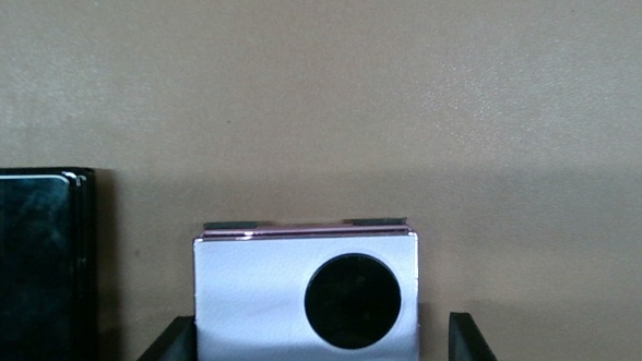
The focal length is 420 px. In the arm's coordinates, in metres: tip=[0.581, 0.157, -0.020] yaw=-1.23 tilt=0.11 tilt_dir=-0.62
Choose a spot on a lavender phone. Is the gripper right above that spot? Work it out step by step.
Lavender phone: at (306, 316)
Going straight down, the gripper lands at: (326, 322)
Offset right in the picture ≈ -0.007 m
Offset up in the picture ≈ 0.014 m
Picture right, in the arm's axes = (cos(yaw), sin(yaw)) = (cos(-1.23), sin(-1.23)) = (0.334, -0.942)
Picture up, in the arm's axes = (-sin(yaw), cos(yaw)) = (0.942, 0.334)
Move = offset right · picture right + offset up · picture up = -0.007 · (0.334, -0.942) + 0.014 · (0.942, 0.334) = (0.011, 0.011) m
Goal = tip + move = (0.581, 0.157) + (0.011, 0.011) = (0.592, 0.168) m
Distance to move = √(0.011² + 0.011²) = 0.016 m
Lined up (within 0.02 m)? 0.016 < 0.02, so yes
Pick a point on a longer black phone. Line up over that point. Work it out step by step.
Longer black phone: at (43, 290)
Going straight down, the gripper lands at: (326, 322)
Offset right in the picture ≈ -0.090 m
Offset up in the picture ≈ 0.024 m
Picture right, in the arm's axes = (cos(yaw), sin(yaw)) = (cos(-1.23), sin(-1.23)) = (0.334, -0.942)
Picture up, in the arm's axes = (-sin(yaw), cos(yaw)) = (0.942, 0.334)
Move = offset right · picture right + offset up · picture up = -0.090 · (0.334, -0.942) + 0.024 · (0.942, 0.334) = (-0.007, 0.093) m
Goal = tip + move = (0.581, 0.157) + (-0.007, 0.093) = (0.574, 0.250) m
Distance to move = √((-0.007)² + 0.093²) = 0.093 m
Lined up before moving (within 0.02 m)? 0.093 ≥ 0.02, so no
